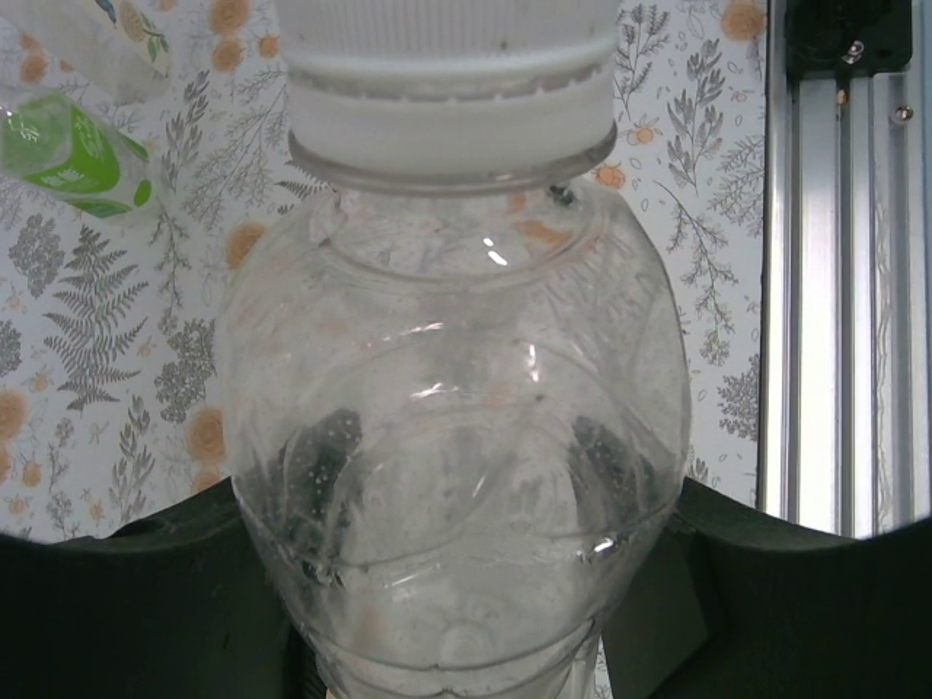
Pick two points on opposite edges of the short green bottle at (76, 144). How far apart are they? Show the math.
True size ≈ 6.0 cm
Opposite edges: (54, 192), (91, 115)
Size in pixels = √((91 − 54)² + (192 − 115)²) = 85 px
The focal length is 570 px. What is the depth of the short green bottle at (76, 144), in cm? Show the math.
Depth = focal length × true size / size in pixels = 570 × 6.0 / 85 = 40.2 cm
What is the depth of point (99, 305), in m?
0.467
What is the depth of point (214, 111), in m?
0.474
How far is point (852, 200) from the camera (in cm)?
36.1
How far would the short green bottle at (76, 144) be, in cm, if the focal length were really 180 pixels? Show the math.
Depth = focal length × true size / size in pixels = 180 × 6.0 / 85 = 12.7 cm
